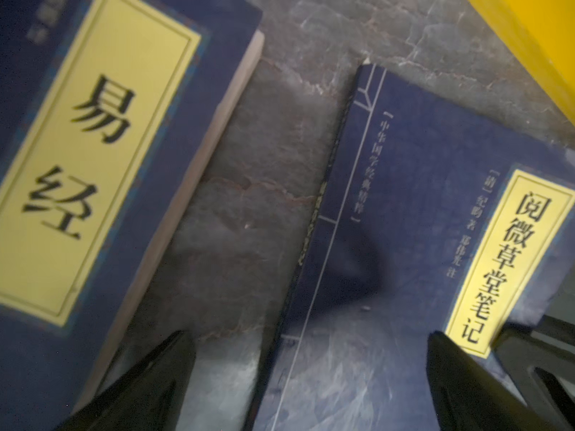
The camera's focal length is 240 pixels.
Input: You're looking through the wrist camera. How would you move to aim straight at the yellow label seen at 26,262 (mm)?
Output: Just 80 millimeters left and 44 millimeters up.
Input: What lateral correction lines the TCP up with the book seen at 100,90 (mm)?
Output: From here, 60 millimeters left.
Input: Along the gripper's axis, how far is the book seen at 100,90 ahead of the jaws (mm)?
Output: 17 millimeters ahead.
